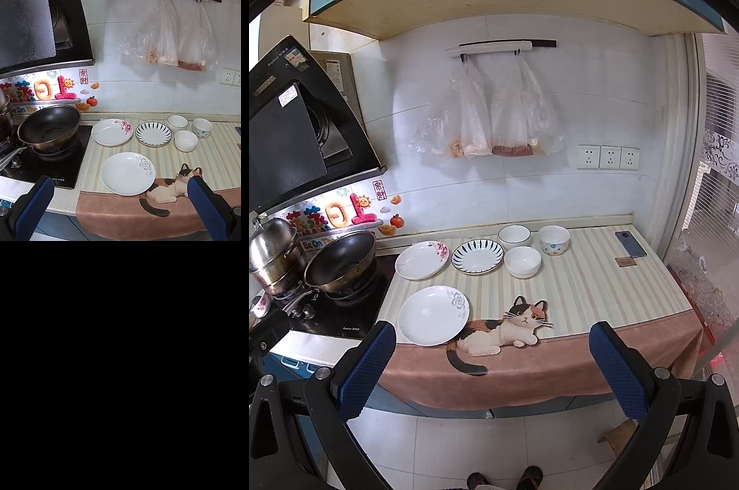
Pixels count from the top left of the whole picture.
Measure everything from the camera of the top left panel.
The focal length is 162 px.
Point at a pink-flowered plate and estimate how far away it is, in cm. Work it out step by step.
Position in the image: (111, 132)
Opposite edges: (92, 132), (133, 132)
Span in the image = 133 - 92 = 41 px
True span ≈ 20.7 cm
Distance = focal length * true span / span in the image = 162 * 20.7 / 41 = 81.8 cm
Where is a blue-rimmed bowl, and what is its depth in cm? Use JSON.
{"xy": [177, 123], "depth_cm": 81.7}
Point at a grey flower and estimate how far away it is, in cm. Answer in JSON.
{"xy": [128, 173], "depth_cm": 62.3}
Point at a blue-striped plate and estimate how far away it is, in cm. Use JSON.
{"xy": [153, 133], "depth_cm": 81.3}
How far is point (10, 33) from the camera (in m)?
0.435
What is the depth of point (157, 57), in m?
0.627
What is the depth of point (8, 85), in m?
0.815
